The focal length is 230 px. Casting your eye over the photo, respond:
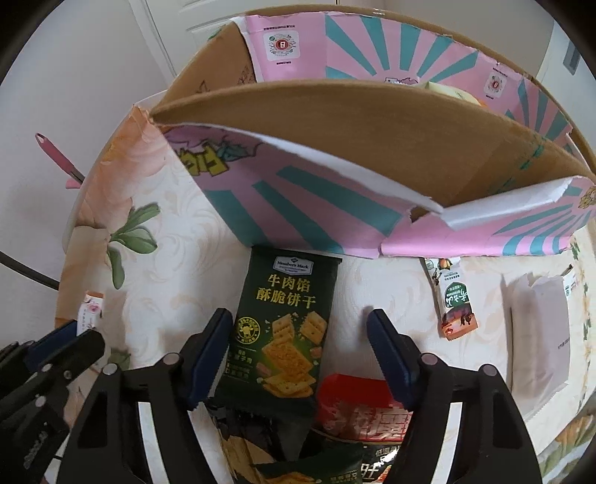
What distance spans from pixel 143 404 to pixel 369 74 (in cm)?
32.3

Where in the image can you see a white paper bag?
(540, 335)

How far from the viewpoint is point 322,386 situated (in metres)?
0.096

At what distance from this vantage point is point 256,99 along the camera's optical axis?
0.043 meters

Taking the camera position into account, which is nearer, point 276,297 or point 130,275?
point 276,297

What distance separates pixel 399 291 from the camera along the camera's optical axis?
123 mm

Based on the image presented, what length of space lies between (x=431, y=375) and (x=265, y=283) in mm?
89

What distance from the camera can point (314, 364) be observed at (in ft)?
0.325

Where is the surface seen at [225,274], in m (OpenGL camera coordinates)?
(-0.044, -0.012, -0.134)

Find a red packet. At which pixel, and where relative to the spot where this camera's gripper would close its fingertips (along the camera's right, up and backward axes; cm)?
[358, 402], offset (2.7, -3.4, 4.0)

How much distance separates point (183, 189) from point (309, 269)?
123mm

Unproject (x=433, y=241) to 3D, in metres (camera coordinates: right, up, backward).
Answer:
(0.074, 0.007, -0.110)

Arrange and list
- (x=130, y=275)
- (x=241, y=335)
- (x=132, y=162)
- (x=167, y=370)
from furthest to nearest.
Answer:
1. (x=132, y=162)
2. (x=130, y=275)
3. (x=241, y=335)
4. (x=167, y=370)

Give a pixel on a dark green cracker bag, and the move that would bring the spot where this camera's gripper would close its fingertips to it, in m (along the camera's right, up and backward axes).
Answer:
[285, 328], offset (-0.007, 0.001, 0.022)

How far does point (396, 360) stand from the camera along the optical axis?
74mm

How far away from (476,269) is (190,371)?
0.172 meters

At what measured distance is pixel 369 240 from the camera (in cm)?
11.6

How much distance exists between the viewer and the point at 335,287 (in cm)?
12.7

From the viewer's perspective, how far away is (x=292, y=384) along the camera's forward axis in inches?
3.73

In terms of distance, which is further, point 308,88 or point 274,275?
point 274,275
